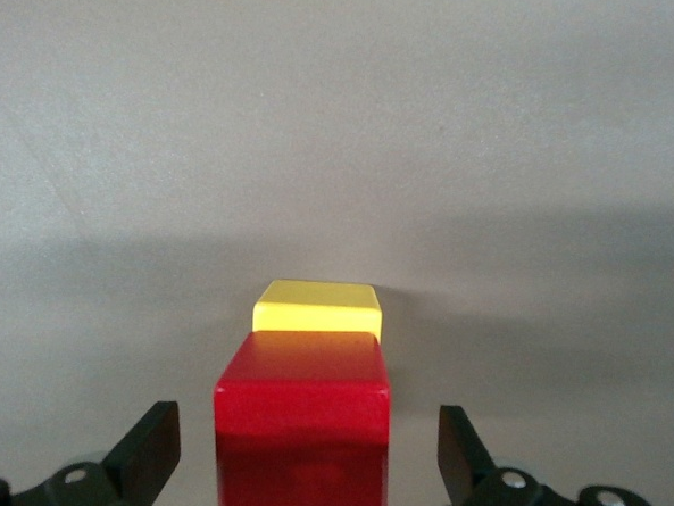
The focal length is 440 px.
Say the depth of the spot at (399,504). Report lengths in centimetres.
23.3 cm.

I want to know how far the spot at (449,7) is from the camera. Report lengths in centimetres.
20.4 cm.

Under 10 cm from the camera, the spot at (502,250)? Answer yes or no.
No.

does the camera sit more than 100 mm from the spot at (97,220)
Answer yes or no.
Yes.

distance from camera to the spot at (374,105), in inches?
8.3 in.

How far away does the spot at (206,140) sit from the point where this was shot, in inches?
8.4 in.

